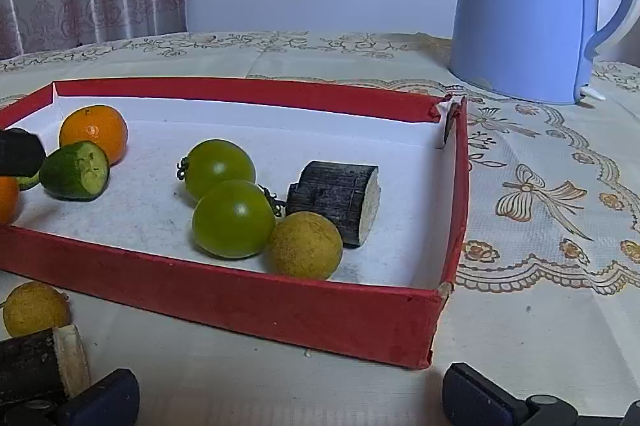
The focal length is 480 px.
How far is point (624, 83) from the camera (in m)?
0.49
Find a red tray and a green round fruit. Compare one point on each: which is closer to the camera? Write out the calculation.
Red tray: at (380, 323), depth ≈ 14.9 cm
Green round fruit: at (233, 218), depth ≈ 19.4 cm
Comparison: 14.9 < 19.4
Answer: red tray
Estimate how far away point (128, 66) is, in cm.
48.5
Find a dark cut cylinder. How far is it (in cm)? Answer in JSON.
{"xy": [39, 366], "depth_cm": 12.3}
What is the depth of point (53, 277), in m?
0.19
